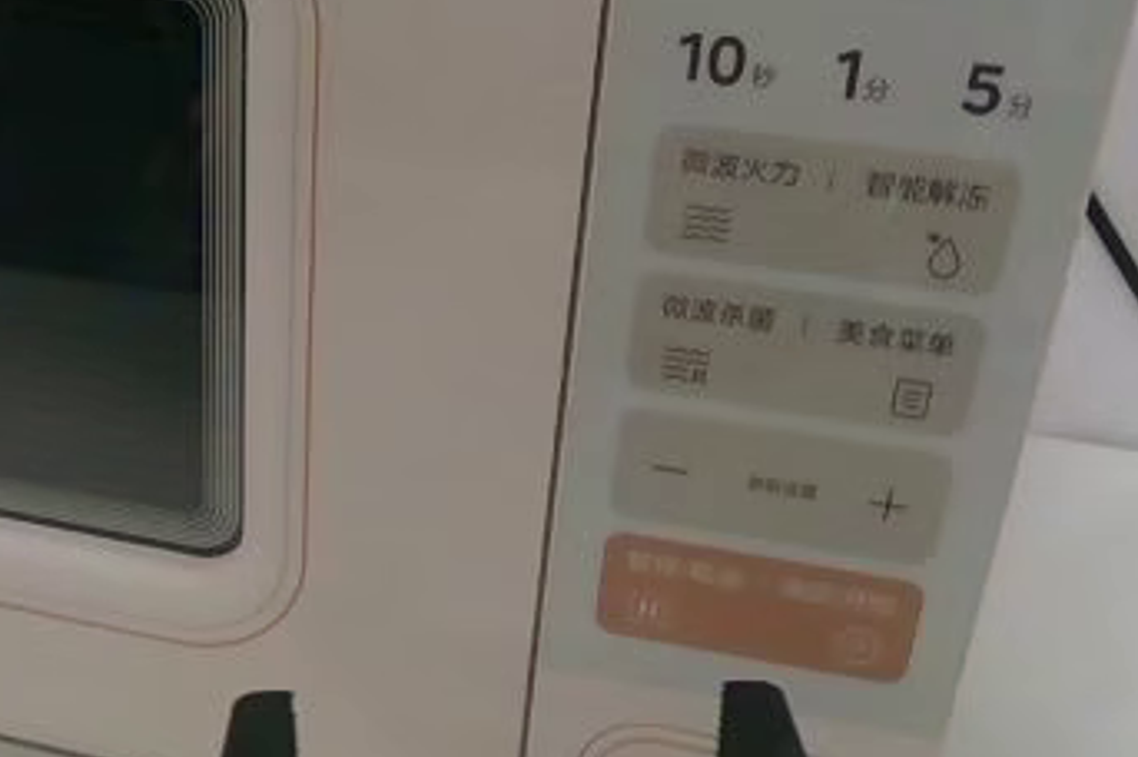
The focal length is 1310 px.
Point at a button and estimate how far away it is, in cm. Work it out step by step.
Position in the image: (827, 493)
Edges: (619, 461), (940, 510)
Apparent span = sqrt((940 - 619)^2 + (510 - 461)^2) = 325 px
Real span ≈ 5.8 cm
Distance from the camera = focal length * real span / apparent span = 1310 * 5.8 / 325 = 23.4 cm
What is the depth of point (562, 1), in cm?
21.6
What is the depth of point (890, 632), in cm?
24.4
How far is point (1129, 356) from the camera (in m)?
0.510
